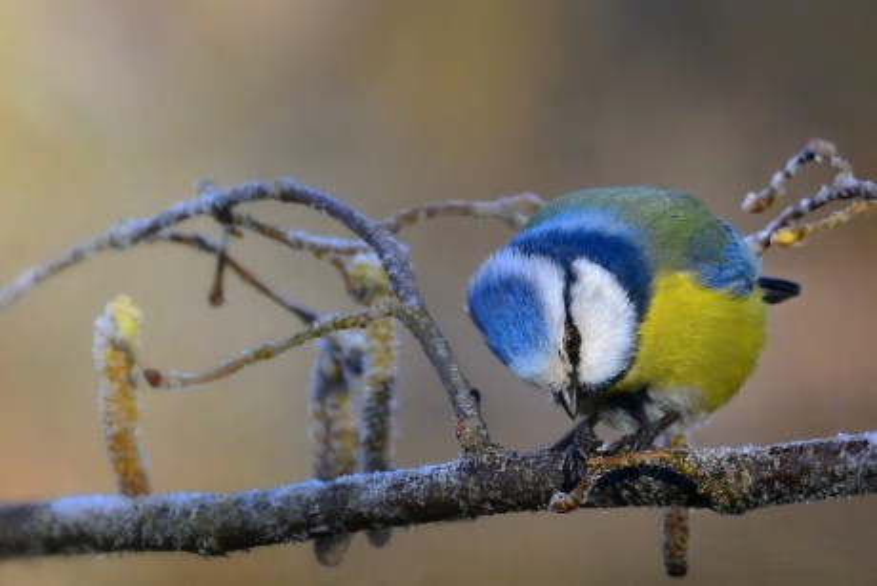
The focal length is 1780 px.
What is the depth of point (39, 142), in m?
0.58
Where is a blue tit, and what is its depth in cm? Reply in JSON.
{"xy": [628, 306], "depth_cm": 41.5}
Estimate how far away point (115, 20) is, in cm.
59.8
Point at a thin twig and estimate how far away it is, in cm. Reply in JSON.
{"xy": [271, 348], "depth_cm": 34.1}
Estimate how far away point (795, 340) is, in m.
0.51
